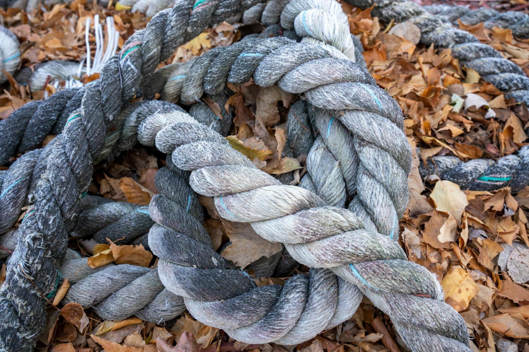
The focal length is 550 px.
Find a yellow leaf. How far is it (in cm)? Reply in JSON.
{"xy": [247, 149], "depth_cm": 93.0}
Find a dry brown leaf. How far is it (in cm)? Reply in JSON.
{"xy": [246, 244], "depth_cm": 85.0}
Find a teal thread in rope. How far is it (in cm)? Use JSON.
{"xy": [494, 178], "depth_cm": 97.4}
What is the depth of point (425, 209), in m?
0.954
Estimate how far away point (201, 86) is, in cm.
99.1
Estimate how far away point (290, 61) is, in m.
0.902
